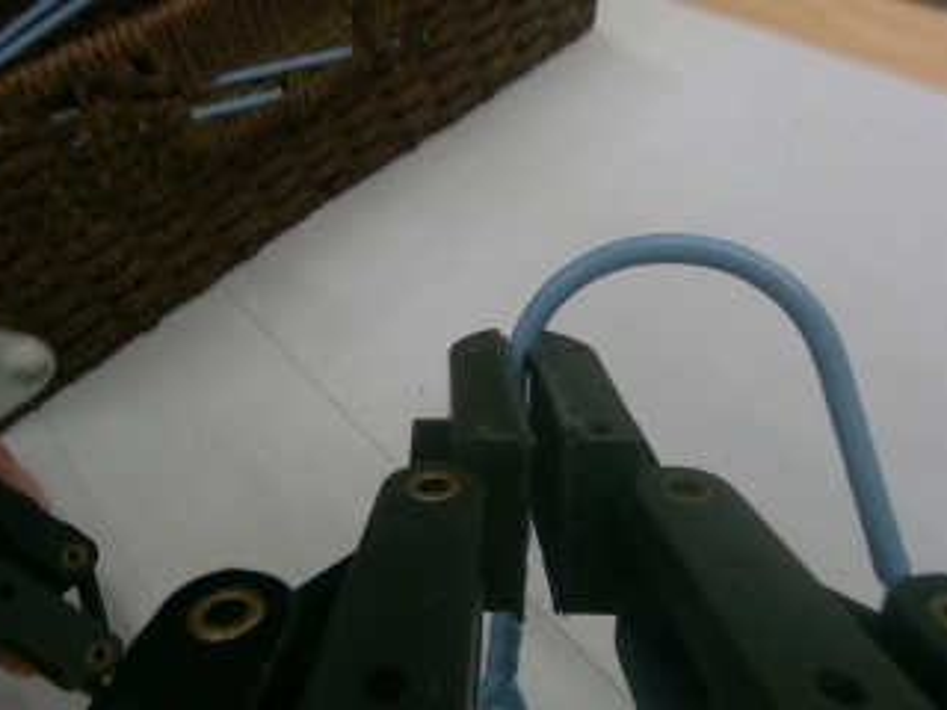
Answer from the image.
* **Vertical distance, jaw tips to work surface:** 11.2 cm
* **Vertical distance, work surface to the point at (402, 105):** 2.6 cm
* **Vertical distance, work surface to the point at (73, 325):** 2.5 cm
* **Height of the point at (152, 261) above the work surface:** 2.8 cm
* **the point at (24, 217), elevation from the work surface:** 7.3 cm
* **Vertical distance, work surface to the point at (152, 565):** 0.0 cm
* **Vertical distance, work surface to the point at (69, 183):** 7.6 cm
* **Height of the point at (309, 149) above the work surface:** 3.2 cm
